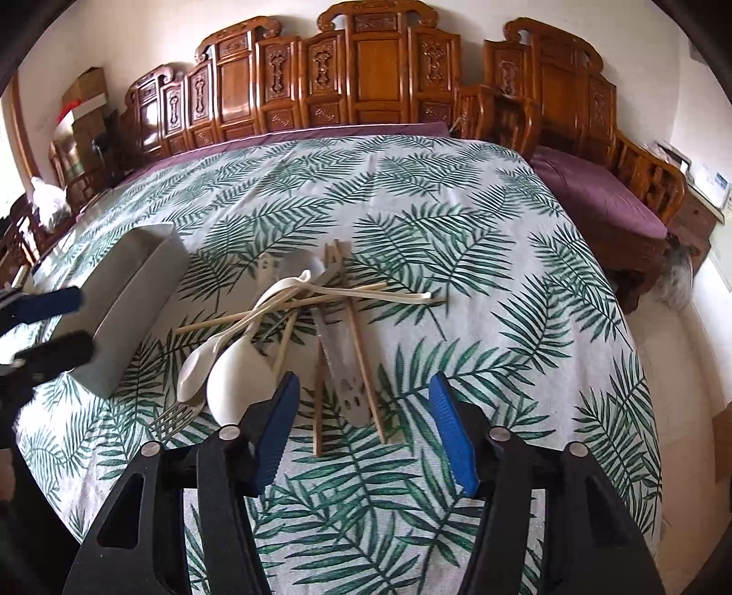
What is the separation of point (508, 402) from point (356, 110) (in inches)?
49.16

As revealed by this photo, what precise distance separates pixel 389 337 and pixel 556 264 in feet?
0.694

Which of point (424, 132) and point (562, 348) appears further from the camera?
point (424, 132)

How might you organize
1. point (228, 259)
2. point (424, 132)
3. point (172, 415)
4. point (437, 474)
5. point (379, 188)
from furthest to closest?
point (424, 132) → point (379, 188) → point (228, 259) → point (172, 415) → point (437, 474)

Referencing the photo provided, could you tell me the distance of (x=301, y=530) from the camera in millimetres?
128

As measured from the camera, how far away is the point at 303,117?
104.7 centimetres

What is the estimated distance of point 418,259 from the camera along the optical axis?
0.270 m

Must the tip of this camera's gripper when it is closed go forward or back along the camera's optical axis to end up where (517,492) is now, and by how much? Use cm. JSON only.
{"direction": "back", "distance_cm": 7.9}

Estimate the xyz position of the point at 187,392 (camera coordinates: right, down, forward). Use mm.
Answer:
(-135, 64, 178)

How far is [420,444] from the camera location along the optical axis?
6.35 inches

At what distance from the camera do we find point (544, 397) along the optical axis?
171 mm

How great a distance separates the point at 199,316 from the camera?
240mm

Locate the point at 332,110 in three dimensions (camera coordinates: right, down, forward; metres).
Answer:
(-0.139, -0.872, 1.016)

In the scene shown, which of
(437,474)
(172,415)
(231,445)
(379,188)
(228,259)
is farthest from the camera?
(379,188)

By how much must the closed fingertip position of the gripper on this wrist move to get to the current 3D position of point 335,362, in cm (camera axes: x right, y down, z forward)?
(-2.2, 0.2, 7.2)

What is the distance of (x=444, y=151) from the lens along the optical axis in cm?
47.6

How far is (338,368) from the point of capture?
19.8 centimetres

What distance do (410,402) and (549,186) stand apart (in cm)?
74.3

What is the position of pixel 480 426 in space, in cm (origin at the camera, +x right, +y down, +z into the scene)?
(3.8, 3.8, 8.1)

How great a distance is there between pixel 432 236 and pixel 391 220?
0.054m

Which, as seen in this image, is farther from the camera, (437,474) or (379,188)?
(379,188)

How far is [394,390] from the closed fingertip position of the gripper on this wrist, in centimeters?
6.4

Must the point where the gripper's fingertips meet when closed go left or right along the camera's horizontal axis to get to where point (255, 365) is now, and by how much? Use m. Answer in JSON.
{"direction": "left", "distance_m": 0.074}

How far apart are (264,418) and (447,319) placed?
0.173 meters

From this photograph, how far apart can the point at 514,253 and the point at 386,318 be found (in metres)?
0.166

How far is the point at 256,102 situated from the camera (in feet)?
3.302

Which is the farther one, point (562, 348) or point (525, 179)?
point (525, 179)
